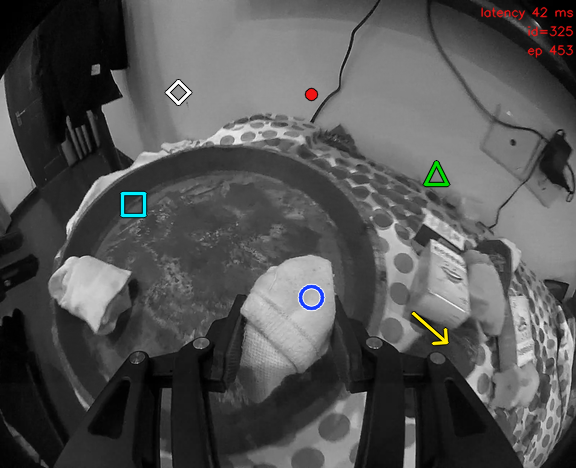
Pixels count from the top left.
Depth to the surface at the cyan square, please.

Approximately 23.8 centimetres.

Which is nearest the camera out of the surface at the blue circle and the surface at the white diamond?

The surface at the blue circle.

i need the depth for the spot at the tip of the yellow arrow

Approximately 12.6 centimetres.

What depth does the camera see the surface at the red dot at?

Approximately 33.3 centimetres.

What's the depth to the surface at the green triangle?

Approximately 28.9 centimetres.

